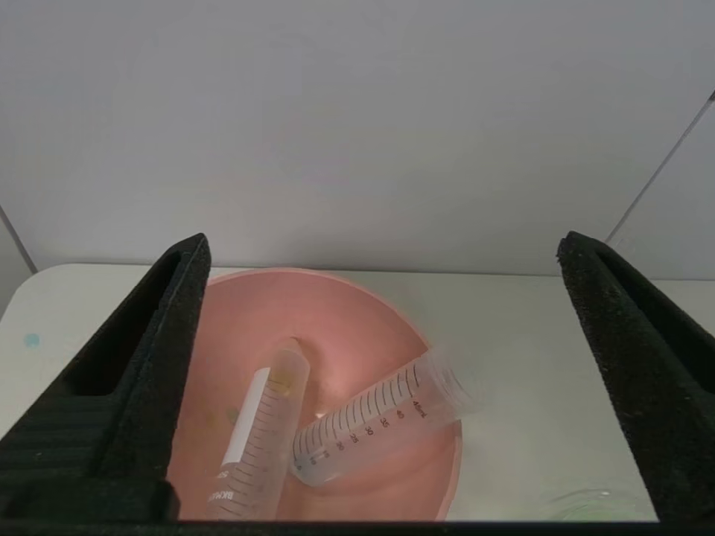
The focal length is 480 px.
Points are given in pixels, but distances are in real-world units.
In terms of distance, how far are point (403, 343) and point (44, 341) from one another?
8.70 inches

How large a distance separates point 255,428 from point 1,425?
14.9 cm

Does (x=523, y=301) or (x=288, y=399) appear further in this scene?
(x=523, y=301)

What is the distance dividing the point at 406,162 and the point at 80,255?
0.226 meters

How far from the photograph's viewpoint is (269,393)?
0.244 metres

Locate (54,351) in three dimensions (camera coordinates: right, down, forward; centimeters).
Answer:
(-18.4, 5.0, 28.5)

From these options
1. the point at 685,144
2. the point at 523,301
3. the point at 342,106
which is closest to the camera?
the point at 342,106

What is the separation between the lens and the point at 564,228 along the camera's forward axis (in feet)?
1.117

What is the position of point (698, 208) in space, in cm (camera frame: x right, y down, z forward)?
(23.6, -4.2, 33.6)

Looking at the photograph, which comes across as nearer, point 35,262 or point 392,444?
point 392,444

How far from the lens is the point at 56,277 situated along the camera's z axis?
31.8cm

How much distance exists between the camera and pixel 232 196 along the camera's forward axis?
0.291 metres

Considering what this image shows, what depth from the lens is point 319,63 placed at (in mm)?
232

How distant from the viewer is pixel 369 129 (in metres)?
0.263

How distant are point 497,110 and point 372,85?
0.071 meters

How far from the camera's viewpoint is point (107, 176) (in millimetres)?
272

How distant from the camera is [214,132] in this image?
256 mm

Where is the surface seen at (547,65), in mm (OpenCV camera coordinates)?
(96, -103, 244)

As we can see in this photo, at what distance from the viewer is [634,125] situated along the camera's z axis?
0.278m

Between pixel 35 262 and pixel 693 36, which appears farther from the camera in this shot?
pixel 35 262

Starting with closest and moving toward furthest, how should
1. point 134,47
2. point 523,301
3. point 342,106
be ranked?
point 134,47
point 342,106
point 523,301

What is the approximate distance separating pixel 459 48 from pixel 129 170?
0.190 meters

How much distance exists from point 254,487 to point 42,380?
0.511 feet
